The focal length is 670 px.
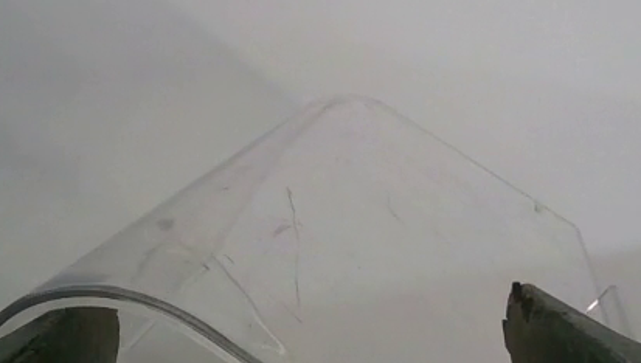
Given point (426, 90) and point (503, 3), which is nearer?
point (503, 3)

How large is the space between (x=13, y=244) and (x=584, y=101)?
540mm

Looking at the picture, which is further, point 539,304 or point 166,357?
point 166,357

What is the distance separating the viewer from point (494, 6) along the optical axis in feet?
1.764

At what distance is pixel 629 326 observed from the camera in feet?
2.876

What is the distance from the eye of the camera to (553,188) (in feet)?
2.244

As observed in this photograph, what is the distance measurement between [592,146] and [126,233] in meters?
0.457

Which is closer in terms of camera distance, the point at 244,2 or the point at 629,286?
the point at 244,2

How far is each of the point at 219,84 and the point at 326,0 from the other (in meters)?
0.108

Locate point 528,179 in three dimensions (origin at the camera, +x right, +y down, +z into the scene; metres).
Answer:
(0.208, -0.002, 0.669)

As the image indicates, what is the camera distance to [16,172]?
0.559 meters

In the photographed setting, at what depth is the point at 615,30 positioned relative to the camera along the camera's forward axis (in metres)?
0.571

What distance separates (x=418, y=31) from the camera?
540mm

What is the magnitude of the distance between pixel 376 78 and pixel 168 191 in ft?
0.687

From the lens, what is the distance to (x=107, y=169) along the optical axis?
22.52 inches

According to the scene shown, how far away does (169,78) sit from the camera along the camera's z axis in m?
0.530

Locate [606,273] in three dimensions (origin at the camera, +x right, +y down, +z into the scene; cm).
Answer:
(34.2, 11.1, 79.2)

